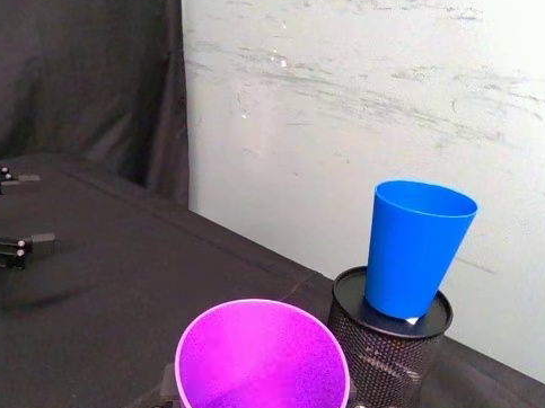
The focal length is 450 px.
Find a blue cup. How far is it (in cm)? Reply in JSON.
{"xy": [422, 219], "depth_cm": 26.2}
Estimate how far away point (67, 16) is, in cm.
75.2
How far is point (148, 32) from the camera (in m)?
0.87
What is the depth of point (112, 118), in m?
0.88
